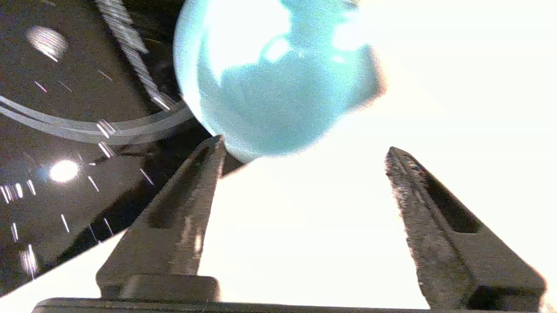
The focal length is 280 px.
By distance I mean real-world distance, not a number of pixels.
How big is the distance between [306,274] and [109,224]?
0.189m

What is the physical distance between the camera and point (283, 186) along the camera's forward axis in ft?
0.848

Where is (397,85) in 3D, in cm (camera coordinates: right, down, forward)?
(11.2, -7.1, 27.4)

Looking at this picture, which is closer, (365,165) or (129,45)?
(129,45)

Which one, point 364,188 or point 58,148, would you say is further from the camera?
point 364,188

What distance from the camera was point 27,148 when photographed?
19.8cm

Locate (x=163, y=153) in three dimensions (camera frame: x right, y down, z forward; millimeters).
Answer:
(-95, -4, 228)

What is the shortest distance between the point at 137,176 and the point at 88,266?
79 mm

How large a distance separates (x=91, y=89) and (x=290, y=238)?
208 mm

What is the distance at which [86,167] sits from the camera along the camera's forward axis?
8.31 inches

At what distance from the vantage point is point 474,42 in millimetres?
268

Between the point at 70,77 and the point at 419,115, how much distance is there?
301 millimetres

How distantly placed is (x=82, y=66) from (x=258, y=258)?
211 mm

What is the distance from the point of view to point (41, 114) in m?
0.199

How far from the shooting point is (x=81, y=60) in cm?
19.9

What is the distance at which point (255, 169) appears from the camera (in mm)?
247

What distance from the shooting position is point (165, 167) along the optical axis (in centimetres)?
23.0

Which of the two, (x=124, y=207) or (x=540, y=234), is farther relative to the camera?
(x=540, y=234)

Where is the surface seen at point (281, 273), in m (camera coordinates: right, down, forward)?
(0.000, 0.114, 0.279)

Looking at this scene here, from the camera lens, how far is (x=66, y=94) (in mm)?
202

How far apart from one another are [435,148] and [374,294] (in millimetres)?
183
